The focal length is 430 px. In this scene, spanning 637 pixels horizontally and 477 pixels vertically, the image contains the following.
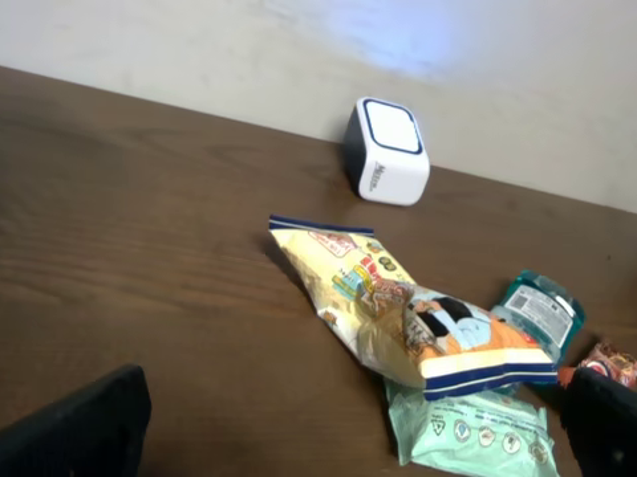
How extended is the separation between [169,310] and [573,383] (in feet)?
0.872

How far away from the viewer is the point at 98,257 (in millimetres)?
321

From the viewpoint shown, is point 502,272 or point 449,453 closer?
point 449,453

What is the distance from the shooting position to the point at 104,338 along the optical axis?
0.271 m

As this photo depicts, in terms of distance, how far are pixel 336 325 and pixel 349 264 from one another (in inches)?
2.16

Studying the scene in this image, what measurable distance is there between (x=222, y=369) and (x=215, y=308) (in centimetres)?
5.2

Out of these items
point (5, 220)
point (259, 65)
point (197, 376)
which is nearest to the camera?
point (197, 376)

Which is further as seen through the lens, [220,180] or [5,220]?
[220,180]

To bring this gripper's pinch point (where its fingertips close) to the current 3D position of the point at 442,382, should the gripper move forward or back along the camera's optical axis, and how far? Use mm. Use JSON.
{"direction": "forward", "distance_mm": 134}

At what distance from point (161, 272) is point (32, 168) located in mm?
156

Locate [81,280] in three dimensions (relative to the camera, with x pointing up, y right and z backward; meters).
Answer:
(-0.028, -0.158, -0.301)

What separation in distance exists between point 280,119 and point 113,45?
20.9 centimetres

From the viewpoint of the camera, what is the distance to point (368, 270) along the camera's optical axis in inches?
13.95

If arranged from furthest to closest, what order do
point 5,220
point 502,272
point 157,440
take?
point 502,272
point 5,220
point 157,440

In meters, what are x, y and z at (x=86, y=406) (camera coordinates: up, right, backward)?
(-0.029, -0.040, -0.078)

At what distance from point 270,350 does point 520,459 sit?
175 millimetres

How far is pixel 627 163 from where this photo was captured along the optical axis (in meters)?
0.753

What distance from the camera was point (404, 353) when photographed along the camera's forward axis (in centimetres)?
24.5

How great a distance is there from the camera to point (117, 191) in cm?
38.8

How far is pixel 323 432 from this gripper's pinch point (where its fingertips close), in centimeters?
18.7

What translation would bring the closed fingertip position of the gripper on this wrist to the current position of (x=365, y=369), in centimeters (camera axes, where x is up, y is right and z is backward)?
(-6.1, 2.8, -21.6)

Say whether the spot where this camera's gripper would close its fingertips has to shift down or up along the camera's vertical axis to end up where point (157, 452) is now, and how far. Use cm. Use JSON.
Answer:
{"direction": "down", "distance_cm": 7.6}

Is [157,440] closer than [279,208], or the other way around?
[157,440]

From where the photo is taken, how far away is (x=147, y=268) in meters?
0.328

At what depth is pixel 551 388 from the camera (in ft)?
1.117

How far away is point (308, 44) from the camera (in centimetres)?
54.0

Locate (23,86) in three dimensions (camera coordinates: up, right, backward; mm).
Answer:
(161, -312, -480)
